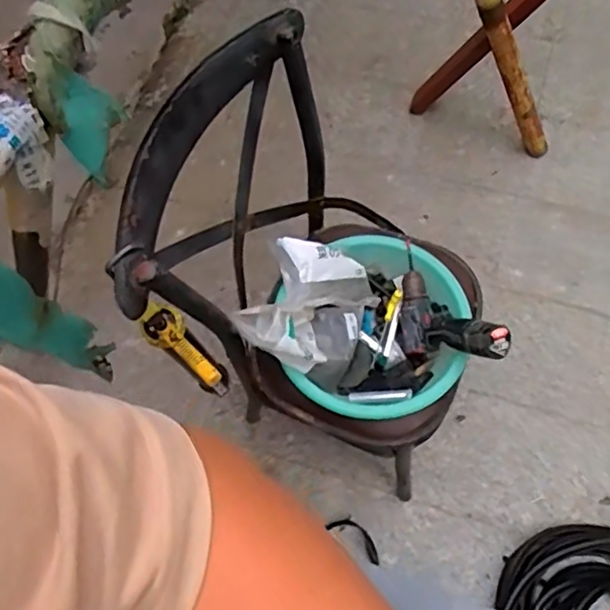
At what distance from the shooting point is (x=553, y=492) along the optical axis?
1470 millimetres

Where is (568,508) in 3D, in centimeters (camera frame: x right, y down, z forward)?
(62.4, 48.1, 145.6)

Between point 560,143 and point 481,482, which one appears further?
point 560,143

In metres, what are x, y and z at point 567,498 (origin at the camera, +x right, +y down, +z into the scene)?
(0.623, 0.459, 1.463)

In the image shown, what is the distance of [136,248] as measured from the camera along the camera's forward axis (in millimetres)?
751

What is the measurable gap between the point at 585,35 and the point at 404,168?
0.818 m

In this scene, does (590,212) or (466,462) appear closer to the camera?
(466,462)

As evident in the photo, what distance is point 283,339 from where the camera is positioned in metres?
0.936

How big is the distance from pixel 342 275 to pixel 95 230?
1.046m

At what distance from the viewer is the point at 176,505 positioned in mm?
223

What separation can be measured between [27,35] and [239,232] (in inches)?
19.15

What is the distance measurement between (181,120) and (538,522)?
1.211 m

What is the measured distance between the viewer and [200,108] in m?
0.857

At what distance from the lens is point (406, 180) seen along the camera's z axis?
1.864 meters

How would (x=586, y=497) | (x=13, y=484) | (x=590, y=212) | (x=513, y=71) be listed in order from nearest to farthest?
(x=13, y=484)
(x=586, y=497)
(x=513, y=71)
(x=590, y=212)

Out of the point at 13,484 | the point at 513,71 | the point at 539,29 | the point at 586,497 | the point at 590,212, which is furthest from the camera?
the point at 539,29

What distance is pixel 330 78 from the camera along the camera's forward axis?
6.780ft

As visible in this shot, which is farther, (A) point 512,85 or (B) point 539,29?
(B) point 539,29

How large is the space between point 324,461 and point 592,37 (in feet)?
5.425

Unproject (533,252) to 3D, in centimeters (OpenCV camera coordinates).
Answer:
(65.2, -15.1, 175.6)

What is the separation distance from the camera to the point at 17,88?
543 mm

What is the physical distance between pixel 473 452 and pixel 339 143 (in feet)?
3.182

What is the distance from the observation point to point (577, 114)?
1.927 metres
